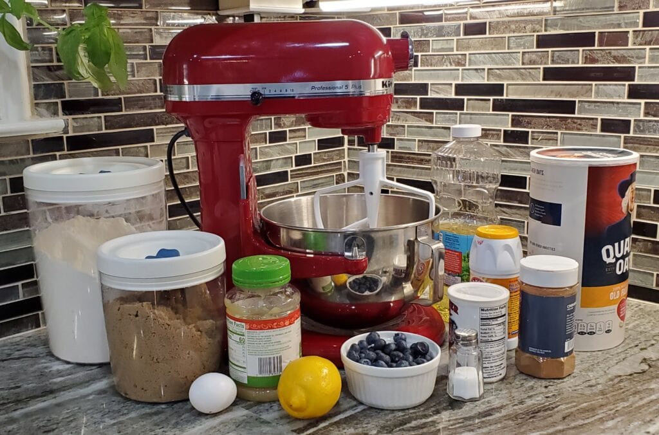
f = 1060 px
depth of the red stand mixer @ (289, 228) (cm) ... 126
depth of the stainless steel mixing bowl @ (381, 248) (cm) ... 123
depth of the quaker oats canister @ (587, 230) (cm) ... 124
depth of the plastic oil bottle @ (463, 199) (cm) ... 160
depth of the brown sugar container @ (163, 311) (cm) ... 116
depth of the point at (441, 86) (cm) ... 161
